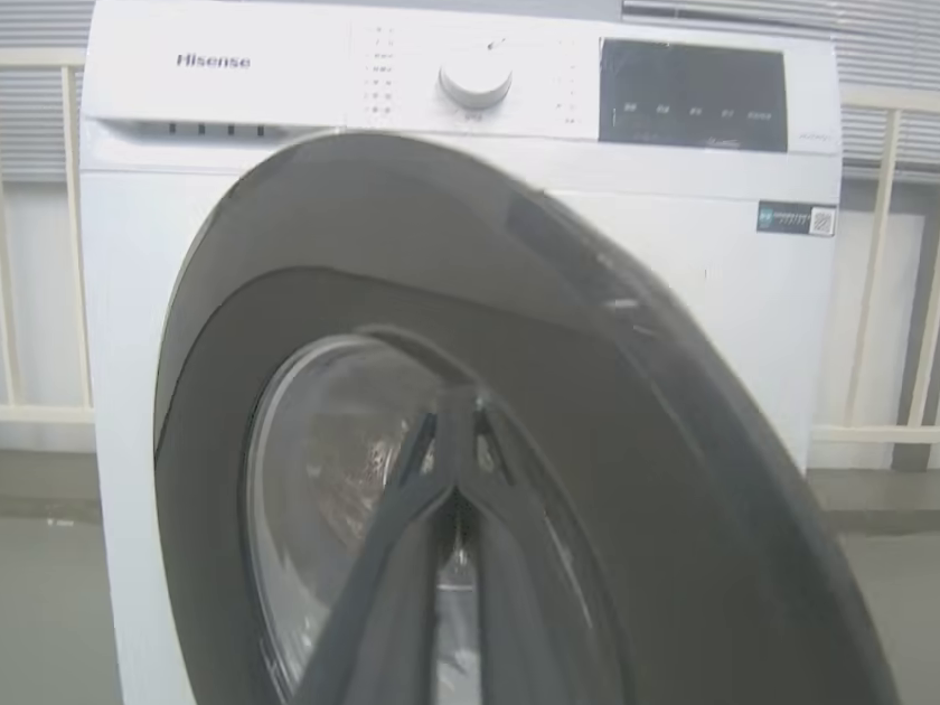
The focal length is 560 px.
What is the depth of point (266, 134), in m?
0.43
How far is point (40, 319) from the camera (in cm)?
119.6
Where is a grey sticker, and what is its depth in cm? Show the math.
Location: (782, 217)
Edges: (758, 215), (835, 221)
Size in pixels = sqrt((835 - 758)**2 + (221 - 215)**2) = 77 px
True size ~ 6.0 cm
Distance from the camera = focal length * true size / size in pixels = 560 * 6.0 / 77 = 43.6 cm
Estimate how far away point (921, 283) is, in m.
1.30
